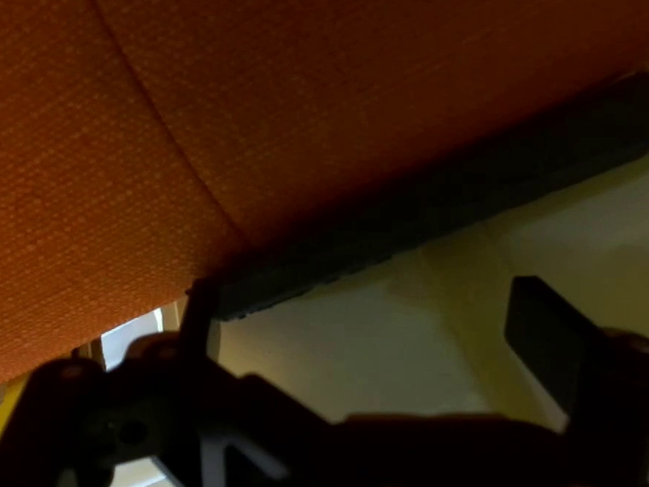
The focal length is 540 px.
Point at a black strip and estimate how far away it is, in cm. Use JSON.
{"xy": [453, 189], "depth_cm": 17.2}
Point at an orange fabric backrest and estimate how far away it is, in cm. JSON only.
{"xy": [86, 129], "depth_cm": 16.1}
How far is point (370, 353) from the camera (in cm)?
20.8
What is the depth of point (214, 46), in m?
0.151
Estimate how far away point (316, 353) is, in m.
0.218
